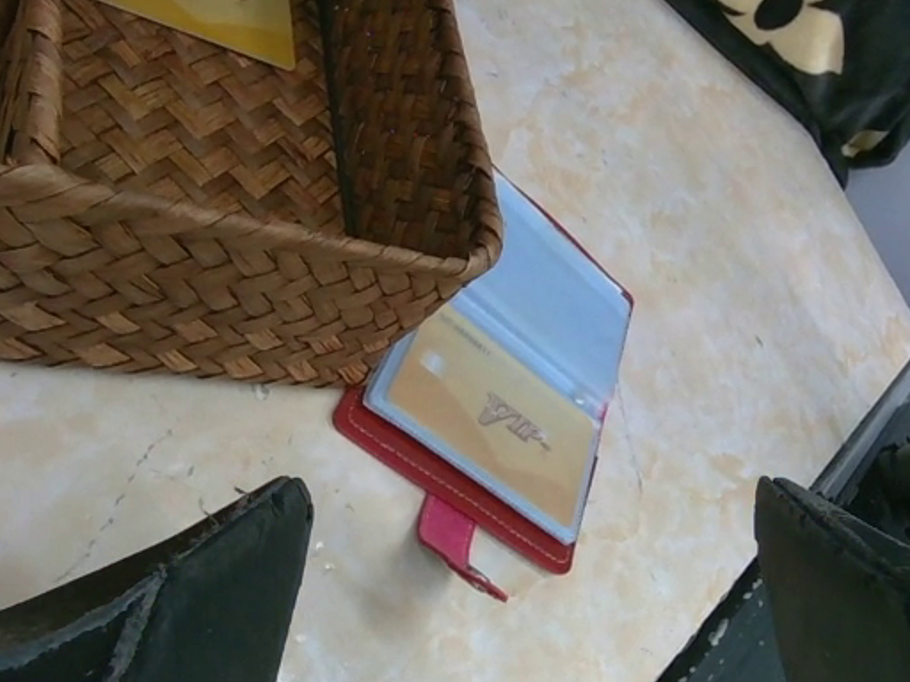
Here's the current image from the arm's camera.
**Identify whether the tan card seen at (462, 388) is left or right of the gripper in the image.
a: left
b: right**
a

**how much to nudge the hand left or right for the yellow card seen at (226, 7)
a: left: 4.4 inches
b: right: 4.4 inches**
a

**Estimate how much forward motion is left before the fingertips draw level with the yellow card seen at (226, 7).
a: 4.9 inches
b: 8.3 inches**
b

**After going 8 inches forward, am I still short of the tan card seen at (462, 388)?
a: Yes
b: No**
b

